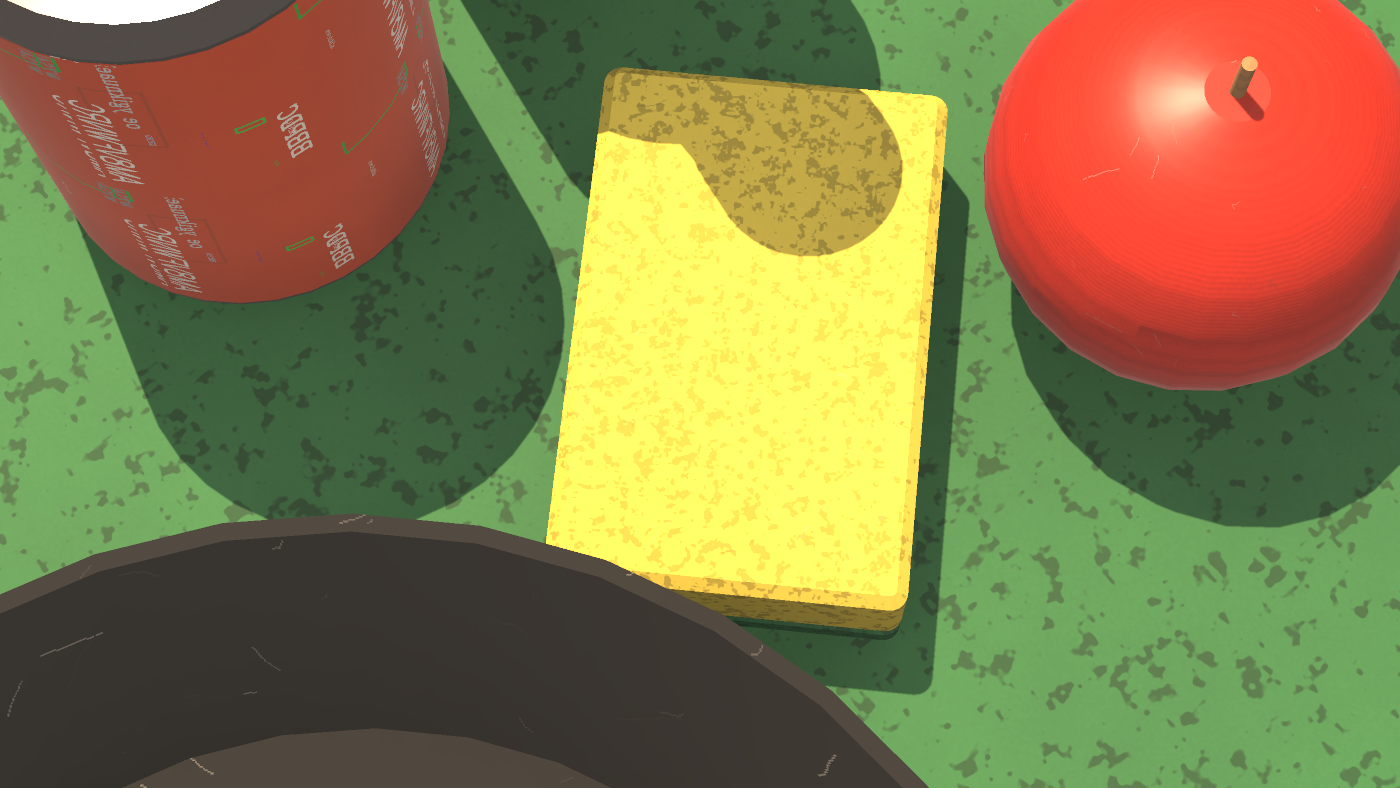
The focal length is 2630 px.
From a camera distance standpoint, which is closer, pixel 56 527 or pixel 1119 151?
pixel 1119 151

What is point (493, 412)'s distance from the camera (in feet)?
1.560

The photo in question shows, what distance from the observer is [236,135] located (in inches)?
16.18

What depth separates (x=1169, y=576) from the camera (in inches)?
18.30

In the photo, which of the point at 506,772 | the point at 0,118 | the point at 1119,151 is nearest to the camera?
the point at 1119,151

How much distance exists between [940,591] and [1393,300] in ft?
0.329

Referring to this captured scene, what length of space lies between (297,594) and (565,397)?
0.189 ft

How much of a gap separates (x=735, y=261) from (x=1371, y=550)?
124 mm

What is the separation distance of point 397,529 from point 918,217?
10.8 centimetres

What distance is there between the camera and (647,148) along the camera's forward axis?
0.464 meters

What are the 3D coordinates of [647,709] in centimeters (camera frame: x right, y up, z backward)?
(-0.9, -5.2, -43.4)

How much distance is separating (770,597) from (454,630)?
0.053 m

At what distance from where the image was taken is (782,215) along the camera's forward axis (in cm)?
46.0

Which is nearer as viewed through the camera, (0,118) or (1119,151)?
(1119,151)

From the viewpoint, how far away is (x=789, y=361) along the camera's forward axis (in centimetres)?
45.1

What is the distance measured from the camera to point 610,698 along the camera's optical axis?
0.436 metres

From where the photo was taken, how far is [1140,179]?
16.52 inches

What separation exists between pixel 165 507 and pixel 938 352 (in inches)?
5.59

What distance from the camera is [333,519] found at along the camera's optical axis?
1.387 ft

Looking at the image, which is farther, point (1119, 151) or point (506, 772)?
point (506, 772)

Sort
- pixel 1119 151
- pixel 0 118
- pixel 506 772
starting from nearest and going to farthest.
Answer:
pixel 1119 151 → pixel 506 772 → pixel 0 118

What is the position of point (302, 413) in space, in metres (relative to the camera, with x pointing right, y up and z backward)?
(-0.072, -0.004, -0.476)

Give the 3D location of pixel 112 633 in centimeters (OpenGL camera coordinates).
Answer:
(-9.6, -3.9, -42.9)
